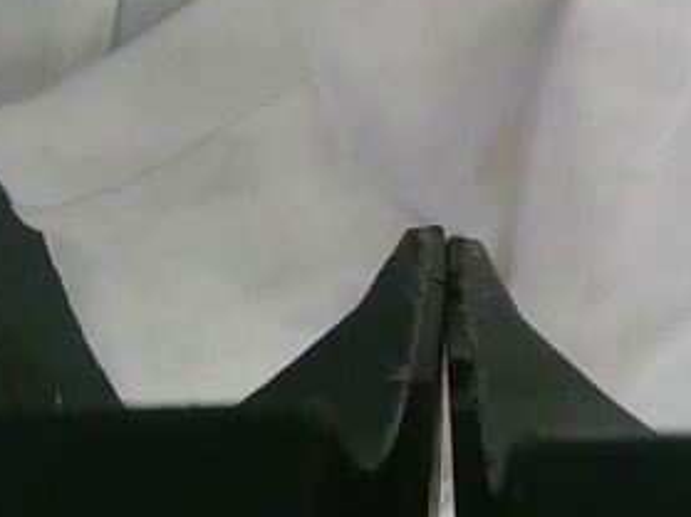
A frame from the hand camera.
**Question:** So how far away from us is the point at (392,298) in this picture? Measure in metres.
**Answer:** approx. 0.112 m

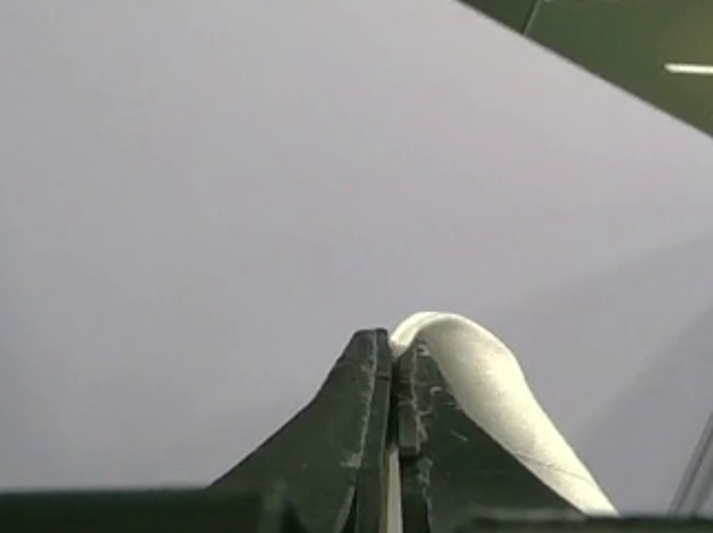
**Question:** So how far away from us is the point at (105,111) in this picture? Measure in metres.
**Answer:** approx. 0.813 m

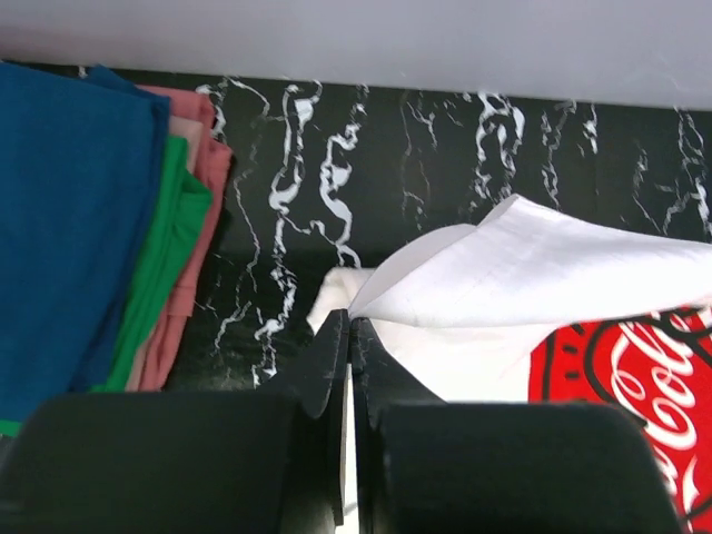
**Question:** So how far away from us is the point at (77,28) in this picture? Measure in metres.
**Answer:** approx. 0.295 m

